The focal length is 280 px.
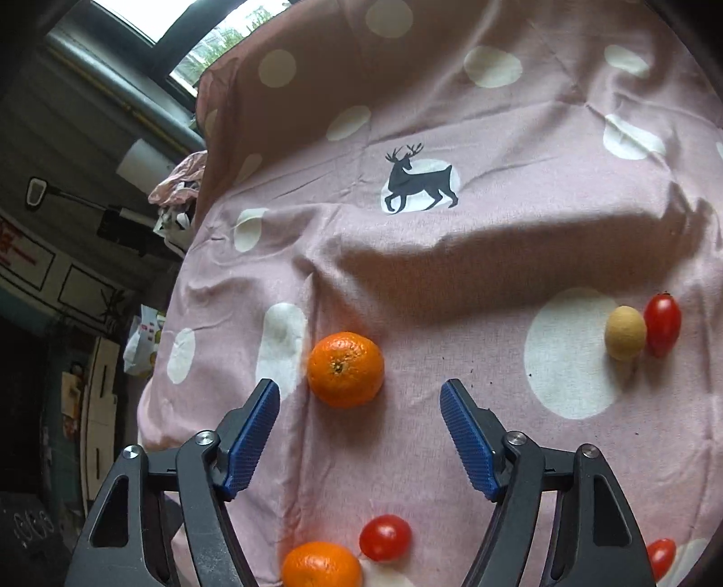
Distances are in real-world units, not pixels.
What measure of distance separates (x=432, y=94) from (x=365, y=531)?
1.211ft

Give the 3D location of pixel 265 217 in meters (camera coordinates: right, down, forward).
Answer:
(-0.098, -0.096, 0.267)

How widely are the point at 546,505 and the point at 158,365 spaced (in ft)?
1.41

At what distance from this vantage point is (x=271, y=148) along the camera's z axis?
1.222ft

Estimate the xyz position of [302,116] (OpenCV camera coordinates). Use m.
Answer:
(-0.086, -0.286, 0.333)

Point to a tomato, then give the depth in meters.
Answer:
(385,538), 0.102 meters

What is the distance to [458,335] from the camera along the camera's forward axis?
5.85 inches

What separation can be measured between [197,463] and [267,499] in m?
0.10

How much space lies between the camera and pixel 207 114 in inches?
13.42

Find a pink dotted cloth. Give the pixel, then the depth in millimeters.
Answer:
(452, 280), 145 millimeters

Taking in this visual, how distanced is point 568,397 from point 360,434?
0.386 ft

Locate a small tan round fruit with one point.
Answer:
(625, 333)

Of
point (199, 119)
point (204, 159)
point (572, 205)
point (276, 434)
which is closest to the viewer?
point (572, 205)

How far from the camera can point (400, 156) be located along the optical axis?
0.743 ft

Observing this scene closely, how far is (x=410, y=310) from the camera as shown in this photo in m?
0.16

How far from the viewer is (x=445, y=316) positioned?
0.506 feet

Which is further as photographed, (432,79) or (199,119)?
(199,119)

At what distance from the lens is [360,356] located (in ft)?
0.46

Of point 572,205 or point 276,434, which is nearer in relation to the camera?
point 572,205

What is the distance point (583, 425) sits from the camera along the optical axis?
0.312 feet
